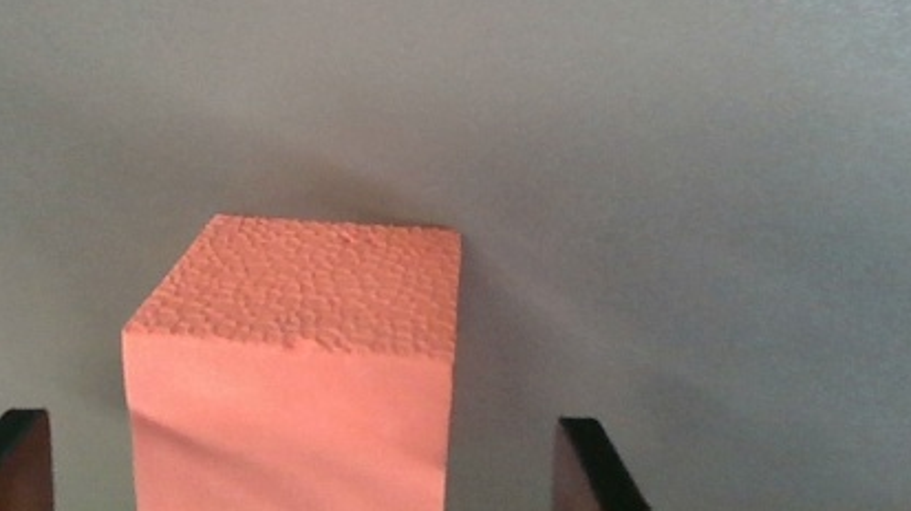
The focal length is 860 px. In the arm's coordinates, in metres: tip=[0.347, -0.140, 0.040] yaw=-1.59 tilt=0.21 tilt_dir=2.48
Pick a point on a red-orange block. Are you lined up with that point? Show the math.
Red-orange block: pixel (290, 446)
Going straight down, the gripper lands at: (303, 459)
Gap right in the image ≈ 0.000 m
Gap up in the image ≈ 0.009 m
Image right, in the arm's axes = (cos(yaw), sin(yaw)) = (cos(-1.59), sin(-1.59)) = (-0.019, -1.000)
Image up, in the arm's axes = (-sin(yaw), cos(yaw)) = (1.000, -0.019)
Move = gap right × image right + gap up × image up = 0.000 × (-0.019, -1.000) + 0.009 × (1.000, -0.019) = (0.009, 0.000) m
New position = tip + move = (0.347, -0.140) + (0.009, 0.000) = (0.356, -0.140) m
Length of the move = √(0.009² + 0.000²) = 0.009 m
Lined up (within 0.02 m)? 0.009 < 0.02, so yes
